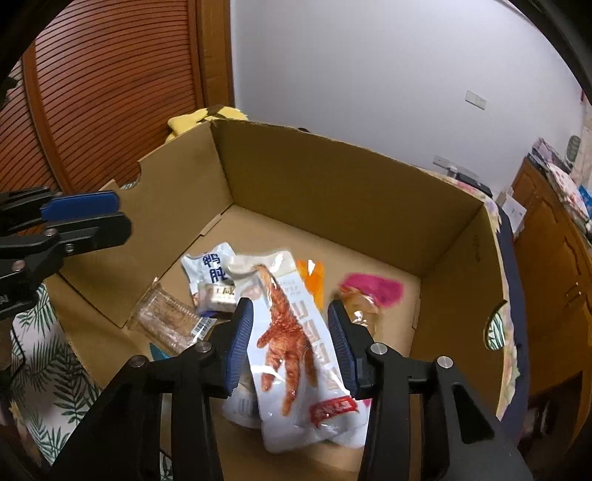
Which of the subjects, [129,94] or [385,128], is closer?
[129,94]

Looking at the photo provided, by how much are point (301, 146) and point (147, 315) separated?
8.68 inches

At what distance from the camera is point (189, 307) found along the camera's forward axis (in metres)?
0.191

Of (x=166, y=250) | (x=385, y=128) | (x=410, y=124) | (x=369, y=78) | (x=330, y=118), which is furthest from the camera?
(x=330, y=118)

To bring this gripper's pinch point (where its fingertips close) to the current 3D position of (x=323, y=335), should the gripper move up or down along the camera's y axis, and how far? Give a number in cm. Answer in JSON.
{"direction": "down", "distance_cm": 3.2}

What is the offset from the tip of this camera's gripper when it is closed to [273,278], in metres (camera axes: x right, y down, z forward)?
(-0.015, -0.009, 0.064)

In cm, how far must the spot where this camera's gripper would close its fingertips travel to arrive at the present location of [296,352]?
4.5

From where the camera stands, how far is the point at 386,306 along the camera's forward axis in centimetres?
21.7

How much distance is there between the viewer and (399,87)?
1.184 m

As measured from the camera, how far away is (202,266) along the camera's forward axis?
0.724 feet

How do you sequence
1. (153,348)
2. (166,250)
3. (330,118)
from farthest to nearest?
1. (330,118)
2. (166,250)
3. (153,348)

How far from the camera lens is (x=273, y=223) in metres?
0.288

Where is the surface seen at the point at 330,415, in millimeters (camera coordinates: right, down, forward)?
(25, 104, 110)

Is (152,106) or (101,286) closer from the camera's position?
(101,286)

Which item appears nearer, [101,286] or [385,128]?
[101,286]

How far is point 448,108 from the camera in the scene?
1.107m

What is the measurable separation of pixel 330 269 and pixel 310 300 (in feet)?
0.222

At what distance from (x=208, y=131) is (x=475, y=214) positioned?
11.52 inches

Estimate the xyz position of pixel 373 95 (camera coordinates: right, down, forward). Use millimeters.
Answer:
(607, -1091, 1317)

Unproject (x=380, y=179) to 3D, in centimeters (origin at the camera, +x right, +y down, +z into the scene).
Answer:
(8.2, -5.9, 18.8)

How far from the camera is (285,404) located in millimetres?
125

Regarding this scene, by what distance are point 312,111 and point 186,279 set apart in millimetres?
1805

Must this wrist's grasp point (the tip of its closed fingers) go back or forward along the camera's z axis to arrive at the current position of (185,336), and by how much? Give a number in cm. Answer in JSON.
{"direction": "forward", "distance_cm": 4.2}

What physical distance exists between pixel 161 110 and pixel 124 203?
796mm

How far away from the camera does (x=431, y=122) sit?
1.255m

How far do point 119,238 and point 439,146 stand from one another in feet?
6.275

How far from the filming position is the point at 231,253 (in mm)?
245
